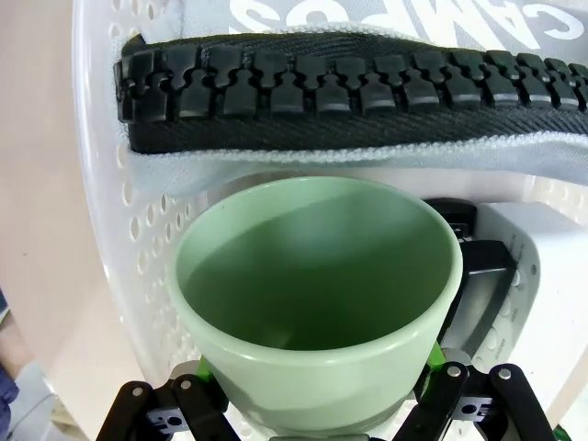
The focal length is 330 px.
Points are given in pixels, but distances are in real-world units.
need distance the spot at (103, 238) to the spot at (357, 262)
Round it. Don't use digits.
Four inches
Does the camera see the spot at (255, 182) at a greater distance than the spot at (357, 262)? Return a boolean.
True
distance camera the spot at (103, 238)
Round it. Don't use digits.
Three inches
